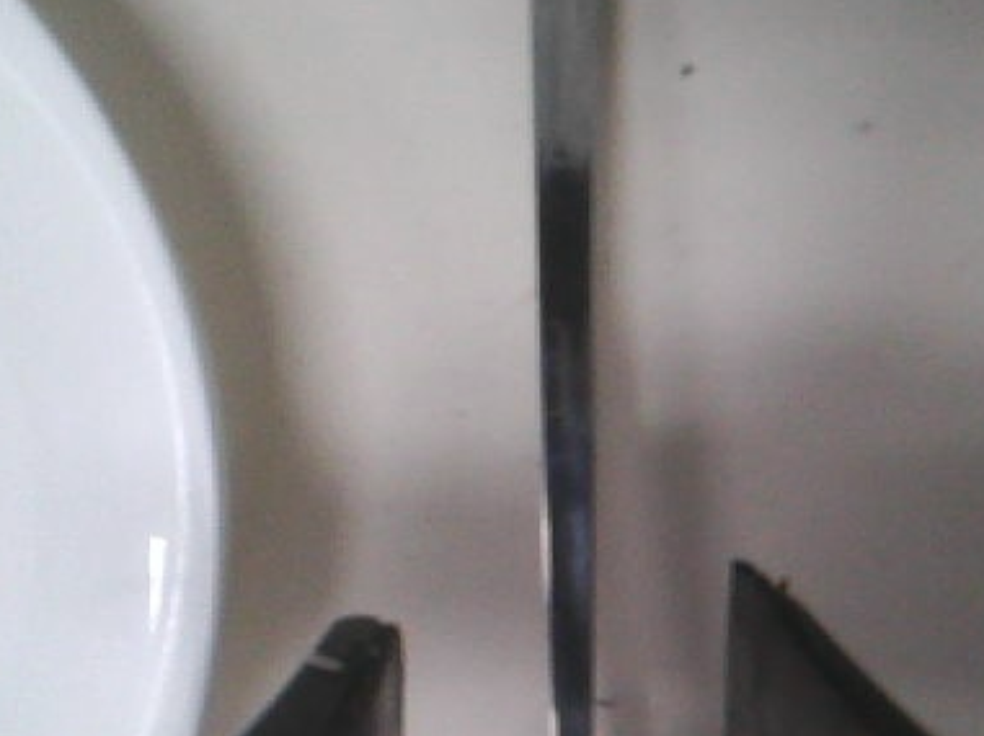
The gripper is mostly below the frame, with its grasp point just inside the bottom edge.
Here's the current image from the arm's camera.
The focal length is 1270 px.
Along the gripper's pointing direction, the fork seen at (561, 417) lies ahead of the fingertips by 5 centimeters.
Getting the TCP in line with the fork seen at (561, 417) takes 0 centimeters left and 1 centimeter up.
